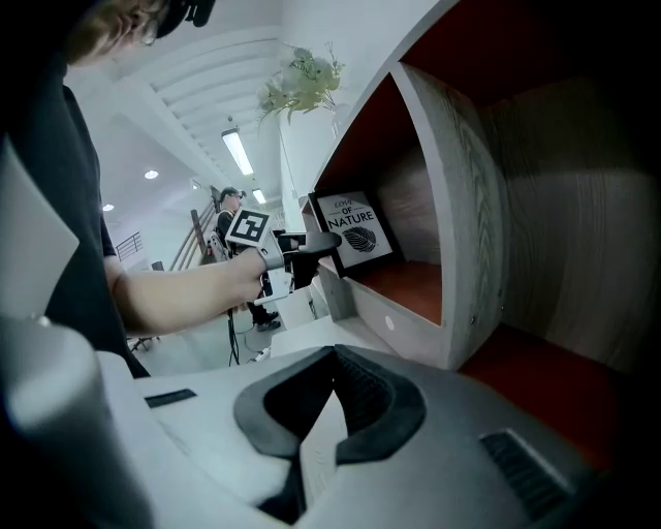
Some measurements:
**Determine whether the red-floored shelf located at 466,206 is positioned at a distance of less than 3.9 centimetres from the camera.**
No

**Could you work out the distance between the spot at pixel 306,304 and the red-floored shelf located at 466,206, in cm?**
Around 143.5 centimetres

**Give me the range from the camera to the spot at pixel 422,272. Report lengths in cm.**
Around 23.1 centimetres

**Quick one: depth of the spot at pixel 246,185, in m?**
Around 3.341 metres

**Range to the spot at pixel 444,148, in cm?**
Around 7.0 centimetres

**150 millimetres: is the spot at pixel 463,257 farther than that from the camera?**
No

